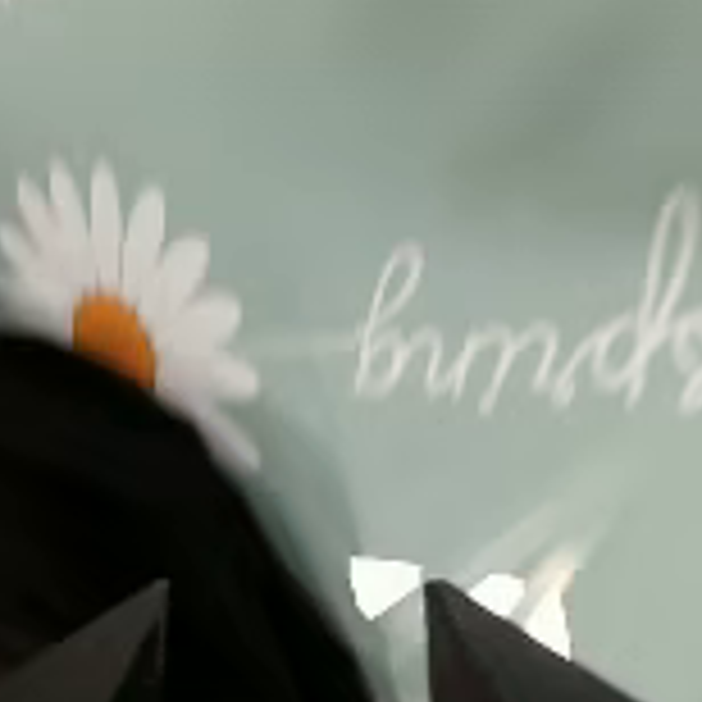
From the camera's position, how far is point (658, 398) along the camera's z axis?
232mm

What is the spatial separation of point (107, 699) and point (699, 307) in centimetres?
14.3

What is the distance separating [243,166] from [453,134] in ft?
0.215

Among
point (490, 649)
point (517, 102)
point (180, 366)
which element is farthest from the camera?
point (180, 366)

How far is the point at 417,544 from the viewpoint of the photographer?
28.9 cm

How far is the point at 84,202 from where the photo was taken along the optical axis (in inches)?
12.83

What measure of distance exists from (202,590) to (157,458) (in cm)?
4.4

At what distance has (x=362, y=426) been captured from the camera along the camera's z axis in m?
0.287

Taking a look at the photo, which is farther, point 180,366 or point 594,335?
point 180,366

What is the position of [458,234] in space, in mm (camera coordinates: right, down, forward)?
(25, -27, 249)

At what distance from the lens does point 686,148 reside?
0.696 ft

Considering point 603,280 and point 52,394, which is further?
point 52,394

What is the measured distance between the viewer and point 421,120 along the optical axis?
24.5 cm

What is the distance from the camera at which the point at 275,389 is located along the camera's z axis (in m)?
0.303

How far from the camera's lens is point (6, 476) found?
0.341 metres

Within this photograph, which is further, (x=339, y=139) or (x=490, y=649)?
(x=339, y=139)

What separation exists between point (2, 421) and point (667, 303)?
219mm

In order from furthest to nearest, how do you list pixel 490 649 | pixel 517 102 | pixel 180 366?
pixel 180 366 > pixel 517 102 > pixel 490 649

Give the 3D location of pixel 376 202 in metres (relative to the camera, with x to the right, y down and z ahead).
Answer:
(0.006, -0.036, 0.260)

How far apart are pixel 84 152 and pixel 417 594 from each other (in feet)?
0.544

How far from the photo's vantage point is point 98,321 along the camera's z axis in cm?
34.1

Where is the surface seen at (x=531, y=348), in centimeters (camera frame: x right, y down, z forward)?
(4.2, 0.0, 24.7)

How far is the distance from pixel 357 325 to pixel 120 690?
0.142 meters
